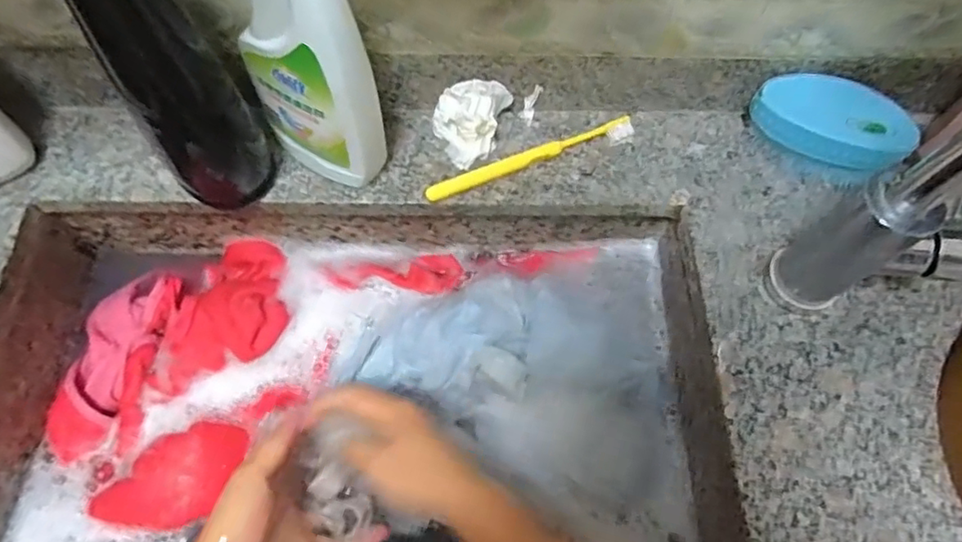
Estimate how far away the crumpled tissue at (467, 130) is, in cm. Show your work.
Edges: (494, 80), (456, 168)
True size across the line of sight: about 7.5 cm
Size in the image = sqrt((494 - 456)^2 + (168 - 80)^2) = 96 px
Focal length: about 590 px
Depth = focal length * true size / size in the image = 590 * 7.5 / 96 = 46.1 cm
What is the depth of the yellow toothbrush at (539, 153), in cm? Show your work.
Edges: (425, 197), (629, 121)
True size across the line of sight: about 17.3 cm
Size in the image = sqrt((629 - 425)^2 + (197 - 121)^2) = 218 px
Depth = focal length * true size / size in the image = 590 * 17.3 / 218 = 46.8 cm
